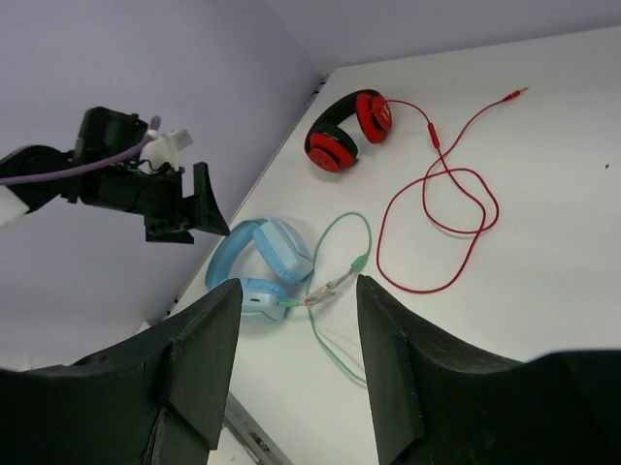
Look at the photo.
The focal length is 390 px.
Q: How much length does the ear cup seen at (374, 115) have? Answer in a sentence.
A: The overall length of the ear cup seen at (374, 115) works out to 82 mm.
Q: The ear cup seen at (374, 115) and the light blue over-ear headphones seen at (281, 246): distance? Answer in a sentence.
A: The actual distance between the ear cup seen at (374, 115) and the light blue over-ear headphones seen at (281, 246) is close to 258 mm.
